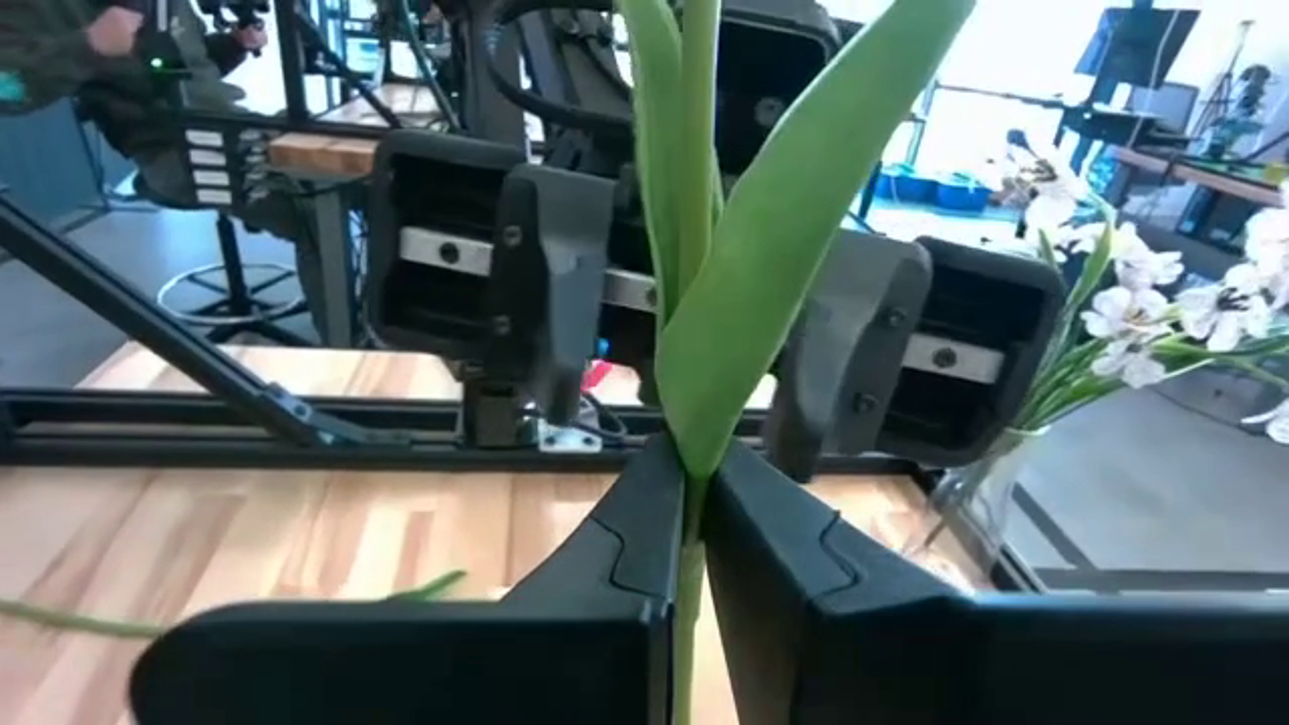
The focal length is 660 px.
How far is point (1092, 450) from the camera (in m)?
2.256
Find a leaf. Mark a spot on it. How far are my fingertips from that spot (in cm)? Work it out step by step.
Where the fingertips would meet: at (703, 469), depth ≈ 10.9 cm
Leaf: at (794, 192), depth ≈ 8.7 cm
Forward = object depth - fingertip depth = 8.7 - 10.9 = -2.2 cm
Right of the fingertips ≈ 1.0 cm
Down from the fingertips ≈ -4.0 cm
Distance = √(forward² + right² + down²) = √((-2.2)² + 1.0² + (-4.0)²) = 4.7 cm
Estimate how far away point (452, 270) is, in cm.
18.7
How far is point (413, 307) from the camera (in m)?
0.192
